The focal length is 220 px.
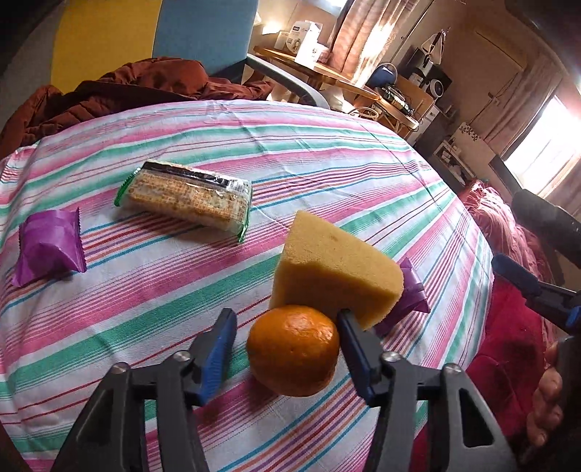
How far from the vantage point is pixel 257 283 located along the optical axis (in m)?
0.149

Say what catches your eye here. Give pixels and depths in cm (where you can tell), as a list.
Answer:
- cracker pack [185, 198]: 14.4 cm
- brown jacket [120, 90]
- orange [293, 350]: 8.9 cm
- striped cloth [108, 326]: 9.4 cm
- purple packet [410, 290]: 15.5 cm
- yellow sponge wedge [335, 267]: 11.0 cm

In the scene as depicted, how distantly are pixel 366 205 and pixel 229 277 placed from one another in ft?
0.607

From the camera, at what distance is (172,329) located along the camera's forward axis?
11.1 centimetres

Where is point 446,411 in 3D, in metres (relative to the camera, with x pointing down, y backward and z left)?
(0.050, -0.043, -0.051)

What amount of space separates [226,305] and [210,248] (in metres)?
0.043

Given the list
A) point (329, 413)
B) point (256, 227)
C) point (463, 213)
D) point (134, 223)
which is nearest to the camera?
point (329, 413)

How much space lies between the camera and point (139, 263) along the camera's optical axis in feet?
0.404

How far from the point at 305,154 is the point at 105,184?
9.08 inches

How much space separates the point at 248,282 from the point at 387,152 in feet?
1.357

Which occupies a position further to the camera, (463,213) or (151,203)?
(463,213)

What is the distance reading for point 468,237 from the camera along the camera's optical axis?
1.174 ft

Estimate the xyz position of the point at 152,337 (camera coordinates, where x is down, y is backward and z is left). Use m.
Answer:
(0.047, -0.104, 0.075)

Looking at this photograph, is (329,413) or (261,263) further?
(261,263)

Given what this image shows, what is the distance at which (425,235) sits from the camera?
272 mm

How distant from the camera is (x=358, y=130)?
1.329ft

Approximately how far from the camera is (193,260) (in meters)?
0.140

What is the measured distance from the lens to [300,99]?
0.529m
